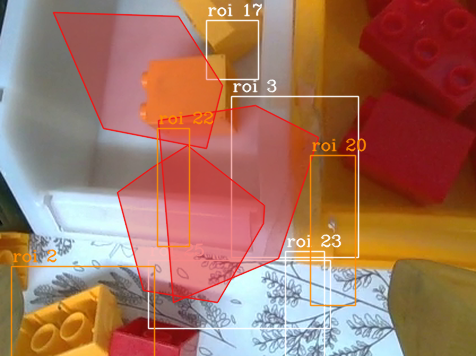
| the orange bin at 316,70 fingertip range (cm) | 8.1 |
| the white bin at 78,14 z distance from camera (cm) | 22.4 |
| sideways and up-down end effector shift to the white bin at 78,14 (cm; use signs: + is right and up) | [-6.2, 2.3] |
